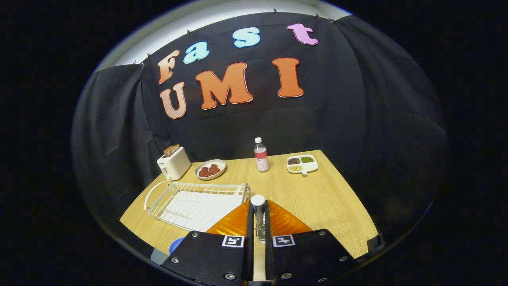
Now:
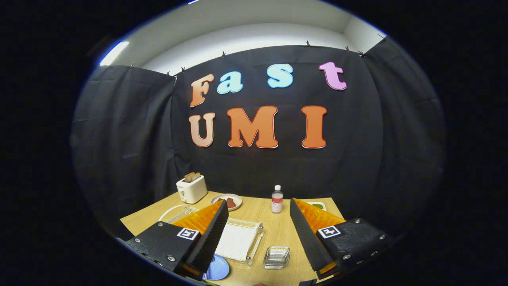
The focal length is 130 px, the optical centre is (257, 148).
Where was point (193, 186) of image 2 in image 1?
[173, 159]
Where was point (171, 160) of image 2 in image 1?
[151, 142]
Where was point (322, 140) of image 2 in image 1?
[299, 88]
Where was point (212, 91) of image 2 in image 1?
[178, 64]
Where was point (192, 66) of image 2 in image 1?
[157, 49]
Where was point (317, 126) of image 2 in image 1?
[291, 76]
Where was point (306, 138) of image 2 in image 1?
[282, 88]
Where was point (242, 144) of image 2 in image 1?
[216, 104]
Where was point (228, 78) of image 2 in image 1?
[194, 48]
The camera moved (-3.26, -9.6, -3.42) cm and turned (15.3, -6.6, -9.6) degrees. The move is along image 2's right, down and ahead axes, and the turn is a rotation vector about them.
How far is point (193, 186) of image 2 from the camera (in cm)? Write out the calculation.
In image 1: (173, 159)
Lens distortion: too large to triangulate
Estimated depth ~ 68.3 cm
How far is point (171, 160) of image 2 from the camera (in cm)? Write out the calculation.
In image 1: (151, 142)
Lens distortion: too large to triangulate
Estimated depth ~ 100.0 cm
